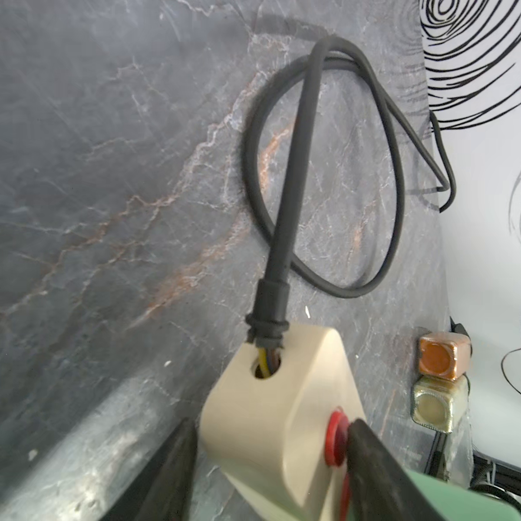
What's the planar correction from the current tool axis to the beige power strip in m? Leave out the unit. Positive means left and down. 0.003, -0.020
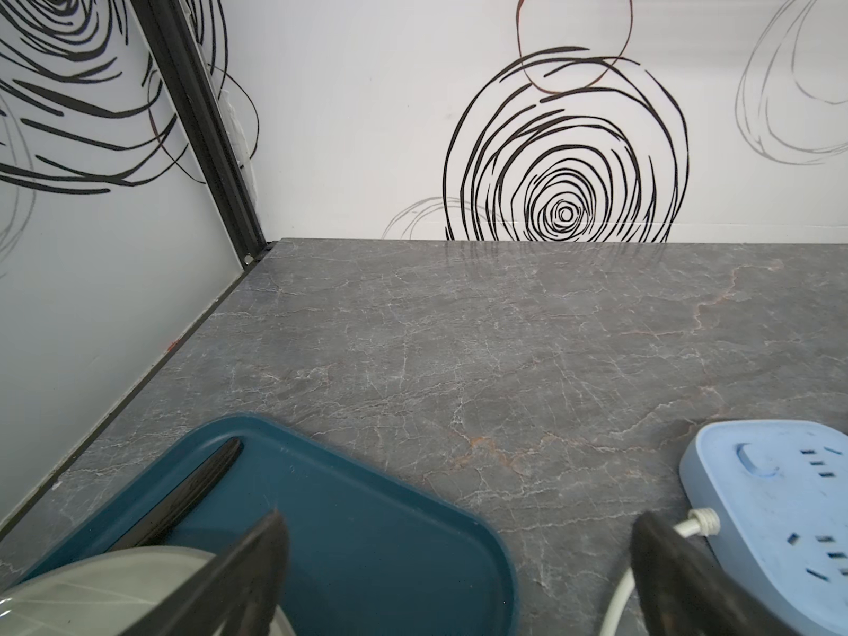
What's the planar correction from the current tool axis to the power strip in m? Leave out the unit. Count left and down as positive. -0.170, 0.070
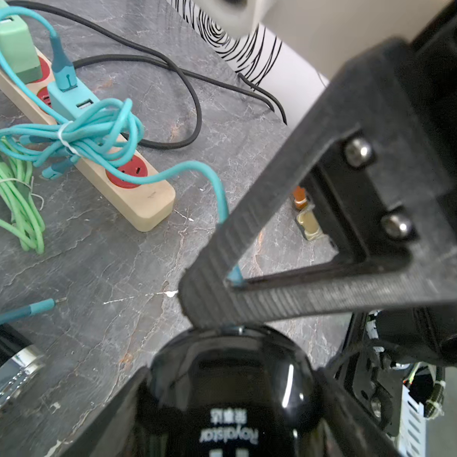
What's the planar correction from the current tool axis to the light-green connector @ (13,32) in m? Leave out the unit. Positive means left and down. 0.173, -0.128
